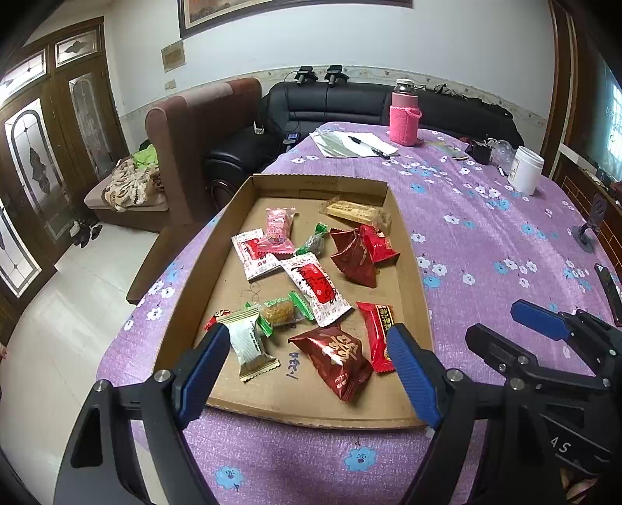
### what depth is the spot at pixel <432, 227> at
30.8 cm

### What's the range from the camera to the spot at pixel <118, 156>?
212.3 cm

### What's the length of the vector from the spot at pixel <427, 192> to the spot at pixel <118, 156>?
342.0 cm

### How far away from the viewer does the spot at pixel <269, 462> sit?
12.3 cm

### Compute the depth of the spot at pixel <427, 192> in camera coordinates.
37.1 cm

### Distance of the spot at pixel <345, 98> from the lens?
125.8 cm

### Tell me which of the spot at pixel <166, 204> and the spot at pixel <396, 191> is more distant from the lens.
The spot at pixel <166, 204>

